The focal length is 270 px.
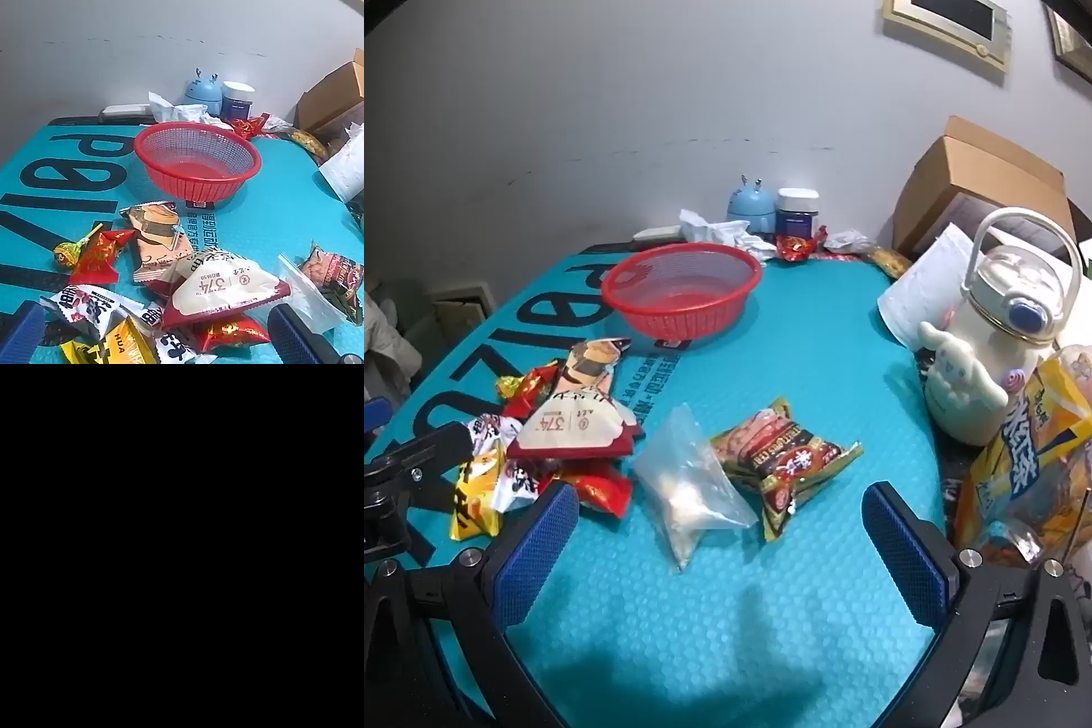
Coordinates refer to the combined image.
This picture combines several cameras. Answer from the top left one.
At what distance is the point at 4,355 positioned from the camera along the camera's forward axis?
0.189 feet

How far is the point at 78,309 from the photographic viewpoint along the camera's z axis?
189 millimetres

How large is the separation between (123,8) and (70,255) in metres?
0.534

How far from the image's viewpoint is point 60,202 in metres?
0.335

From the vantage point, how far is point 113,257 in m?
0.247

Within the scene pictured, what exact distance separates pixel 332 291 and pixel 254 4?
59.3 centimetres

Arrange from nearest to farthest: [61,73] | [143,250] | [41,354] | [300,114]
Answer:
[41,354]
[143,250]
[61,73]
[300,114]

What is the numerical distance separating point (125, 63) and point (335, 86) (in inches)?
18.29

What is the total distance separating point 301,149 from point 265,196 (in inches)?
8.98

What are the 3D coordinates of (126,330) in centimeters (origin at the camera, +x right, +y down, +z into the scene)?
(-3.9, 10.7, 17.2)

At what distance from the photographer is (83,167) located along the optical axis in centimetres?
41.0

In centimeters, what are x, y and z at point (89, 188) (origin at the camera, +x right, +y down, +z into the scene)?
(-13.0, 0.7, 36.7)

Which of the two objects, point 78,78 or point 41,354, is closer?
point 41,354

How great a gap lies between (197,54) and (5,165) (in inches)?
18.30

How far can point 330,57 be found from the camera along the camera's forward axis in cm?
57.7

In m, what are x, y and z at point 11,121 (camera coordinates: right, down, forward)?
(-0.451, -0.183, 0.615)

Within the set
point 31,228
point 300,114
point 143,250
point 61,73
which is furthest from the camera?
point 300,114

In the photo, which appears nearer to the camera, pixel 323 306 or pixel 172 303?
pixel 172 303

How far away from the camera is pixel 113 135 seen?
1.669 feet

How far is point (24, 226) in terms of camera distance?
28.7 cm

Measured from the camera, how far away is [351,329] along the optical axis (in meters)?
0.213

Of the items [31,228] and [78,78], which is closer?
[31,228]

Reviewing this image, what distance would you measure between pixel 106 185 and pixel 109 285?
0.176 meters
